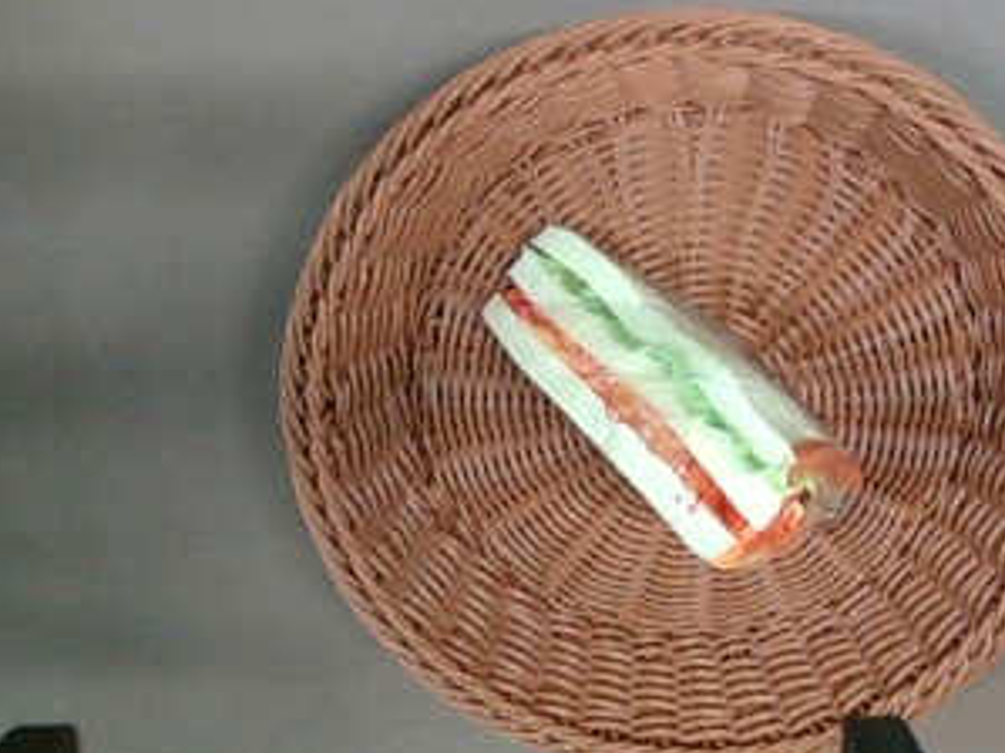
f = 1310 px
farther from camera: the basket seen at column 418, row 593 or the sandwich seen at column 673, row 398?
The basket

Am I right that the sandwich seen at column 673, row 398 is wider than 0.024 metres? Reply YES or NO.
YES

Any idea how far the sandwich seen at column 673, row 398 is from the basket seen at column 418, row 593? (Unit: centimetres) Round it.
15 centimetres

